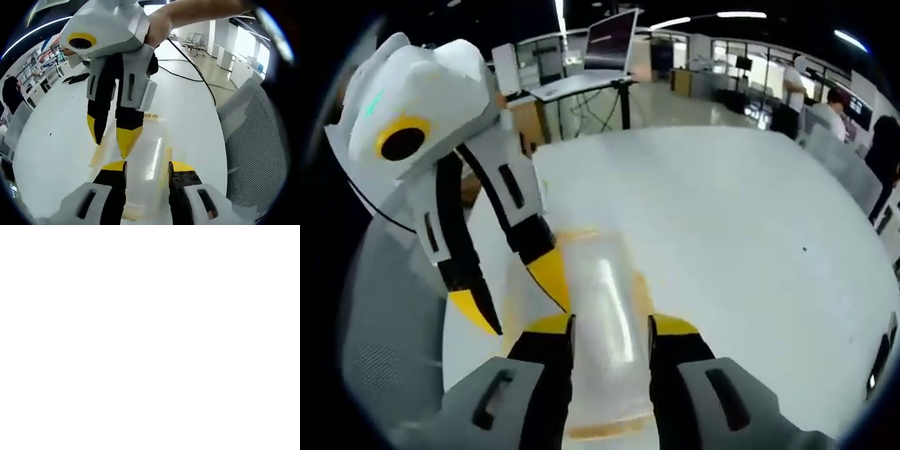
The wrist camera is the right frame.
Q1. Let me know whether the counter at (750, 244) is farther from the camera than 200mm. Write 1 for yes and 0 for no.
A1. 1

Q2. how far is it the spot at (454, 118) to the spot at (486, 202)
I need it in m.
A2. 0.371m

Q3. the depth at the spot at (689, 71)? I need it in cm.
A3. 307.6cm

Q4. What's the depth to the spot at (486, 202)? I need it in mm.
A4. 367mm

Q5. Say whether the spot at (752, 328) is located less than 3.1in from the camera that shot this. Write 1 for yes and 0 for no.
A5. 0

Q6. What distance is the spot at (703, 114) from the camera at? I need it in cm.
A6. 280.6cm

